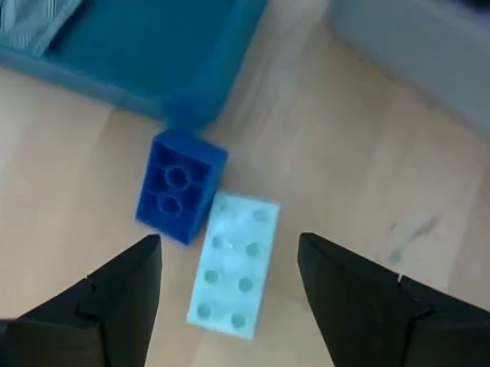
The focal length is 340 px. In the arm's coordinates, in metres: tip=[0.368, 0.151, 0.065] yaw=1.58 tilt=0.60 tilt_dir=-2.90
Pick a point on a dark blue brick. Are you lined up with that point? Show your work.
Dark blue brick: at (187, 160)
Going straight down, the gripper lands at: (236, 251)
Offset right in the image ≈ -0.021 m
Offset up in the image ≈ 0.041 m
Image right, in the arm's axes = (cos(yaw), sin(yaw)) = (cos(1.58), sin(1.58)) = (-0.009, 1.000)
Image up, in the arm's axes = (-sin(yaw), cos(yaw)) = (-1.000, -0.009)
Move = offset right × image right + offset up × image up = -0.021 × (-0.009, 1.000) + 0.041 × (-1.000, -0.009) = (-0.041, -0.021) m
Target = tip + move = (0.368, 0.151) + (-0.041, -0.021) = (0.327, 0.130) m
Distance to move = √((-0.041)² + (-0.021)²) = 0.046 m
Lined up (within 0.02 m)? 0.046 ≥ 0.02, so no
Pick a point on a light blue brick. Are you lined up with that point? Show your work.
Light blue brick: at (225, 307)
Going straight down, the gripper lands at: (236, 251)
Offset right in the image ≈ -0.006 m
Offset up in the image ≈ -0.026 m
Image right, in the arm's axes = (cos(yaw), sin(yaw)) = (cos(1.58), sin(1.58)) = (-0.009, 1.000)
Image up, in the arm's axes = (-sin(yaw), cos(yaw)) = (-1.000, -0.009)
Move = offset right × image right + offset up × image up = -0.006 × (-0.009, 1.000) + (-0.026) × (-1.000, -0.009) = (0.026, -0.006) m
Target = tip + move = (0.368, 0.151) + (0.026, -0.006) = (0.394, 0.145) m
Distance to move = √(0.026² + (-0.006)²) = 0.027 m
Lined up (within 0.02 m)? 0.027 ≥ 0.02, so no
